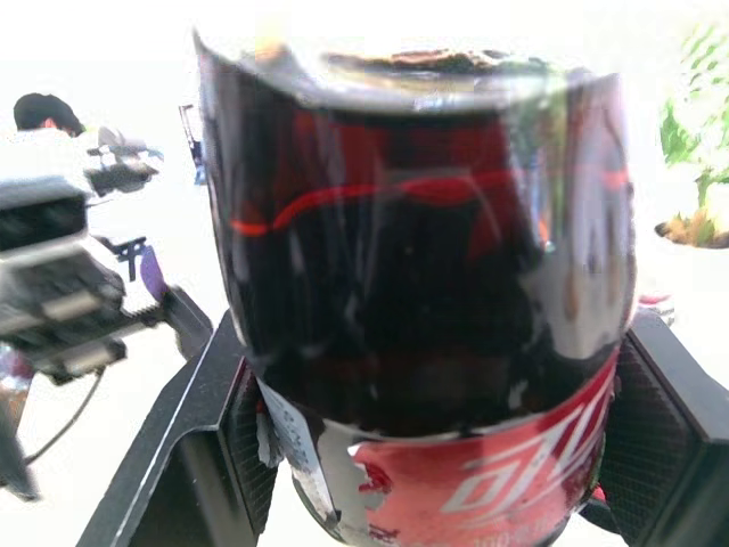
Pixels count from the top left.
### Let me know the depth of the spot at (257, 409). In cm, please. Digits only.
6.6

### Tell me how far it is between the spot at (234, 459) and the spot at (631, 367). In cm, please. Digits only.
5.9

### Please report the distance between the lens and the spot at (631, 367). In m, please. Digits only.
0.065

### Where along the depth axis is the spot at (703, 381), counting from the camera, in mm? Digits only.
60

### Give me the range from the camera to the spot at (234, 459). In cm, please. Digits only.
6.2

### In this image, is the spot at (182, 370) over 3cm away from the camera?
yes

